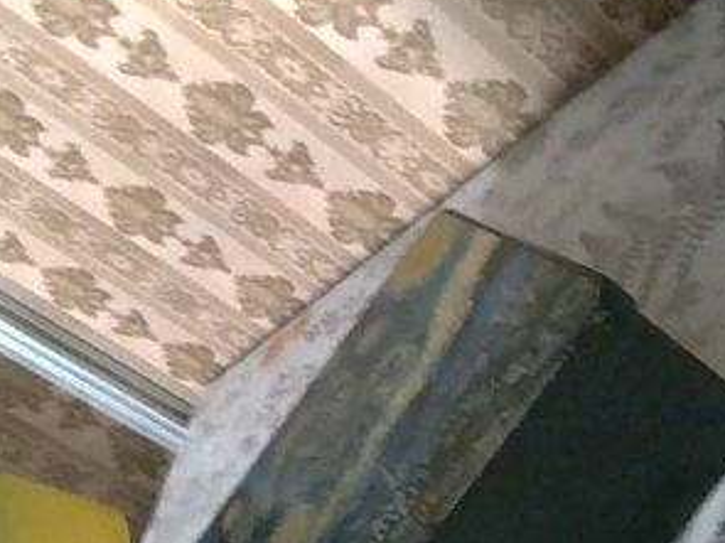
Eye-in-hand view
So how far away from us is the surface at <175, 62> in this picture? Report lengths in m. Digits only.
0.709
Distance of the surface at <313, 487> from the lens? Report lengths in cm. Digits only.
41.4
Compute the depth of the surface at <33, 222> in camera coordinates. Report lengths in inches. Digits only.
33.9
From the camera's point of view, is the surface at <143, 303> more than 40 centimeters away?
yes
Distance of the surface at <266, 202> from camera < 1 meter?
yes
